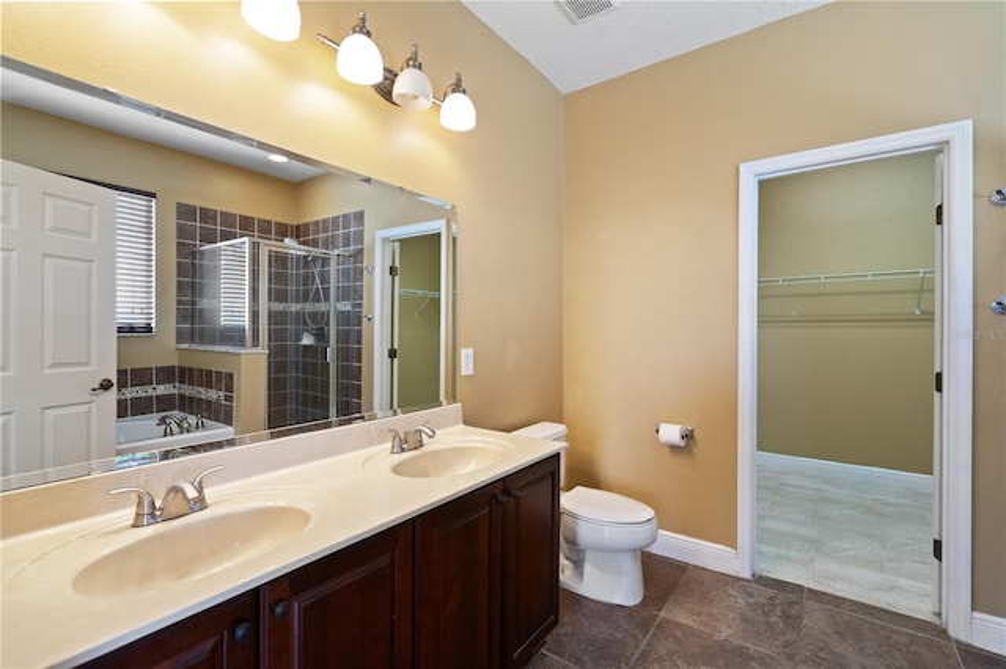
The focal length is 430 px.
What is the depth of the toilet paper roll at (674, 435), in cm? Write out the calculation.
Edge pixels: (656, 432), (692, 437)
True span ≈ 19.7 cm
Span in the image = √((692 − 656)² + (437 − 432)²) = 36 px
Distance = focal length × true span ÷ span in the image = 430 × 19.7 ÷ 36 = 235.3 cm
